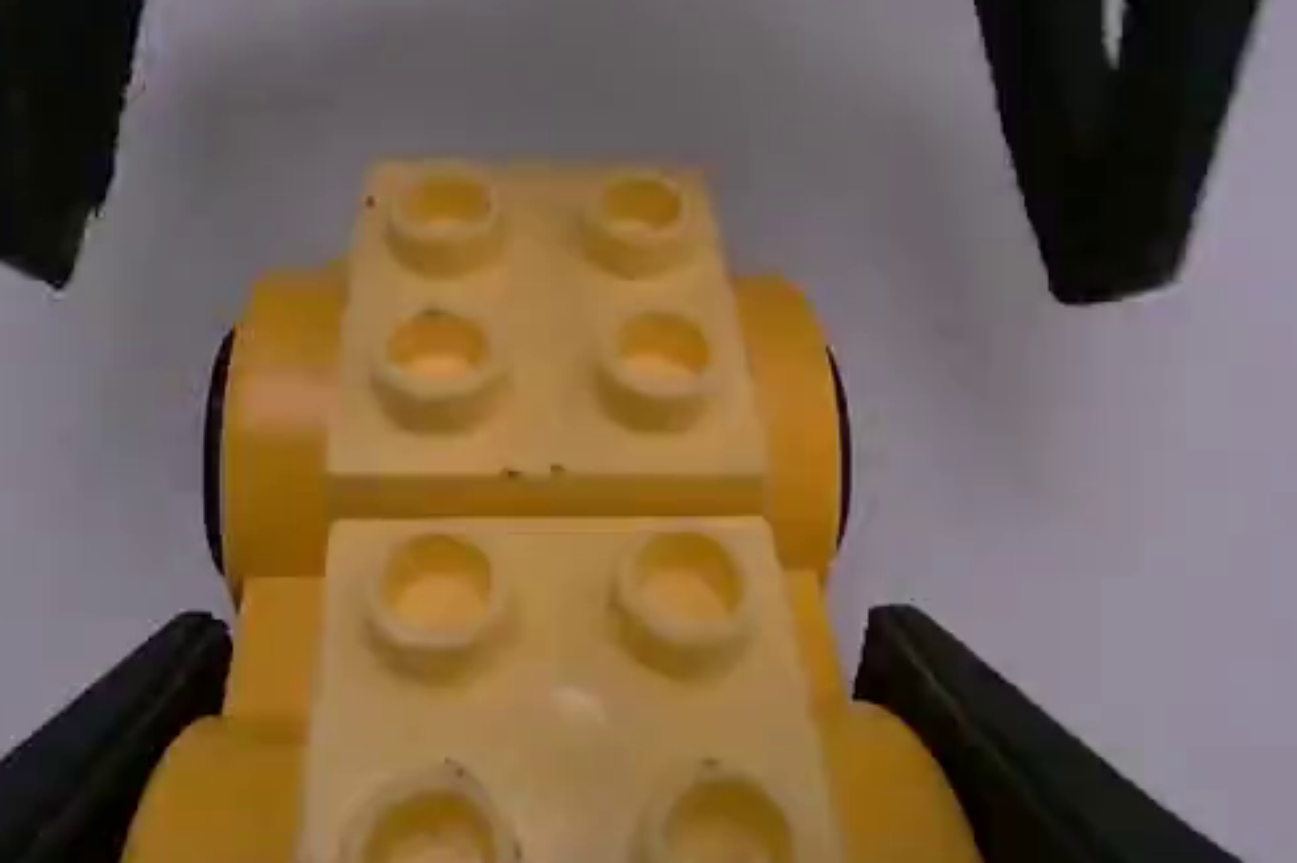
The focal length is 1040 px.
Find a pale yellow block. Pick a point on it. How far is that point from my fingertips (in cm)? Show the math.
Where the fingertips would meet: pixel (561, 673), depth: about 9.5 cm
Pale yellow block: pixel (506, 729), depth: about 6.8 cm
Forward = object depth - fingertip depth = 6.8 - 9.5 = -2.7 cm
Right of the fingertips: about -0.4 cm
Down from the fingertips: about -0.6 cm
Straight-line distance = sqrt(forward^2 + right^2 + down^2) = sqrt((-2.7)^2 + (-0.4)^2 + (-0.6)^2) = 2.8 cm
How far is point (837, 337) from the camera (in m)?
0.145
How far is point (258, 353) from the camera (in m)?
0.095
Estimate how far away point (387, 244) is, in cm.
9.9
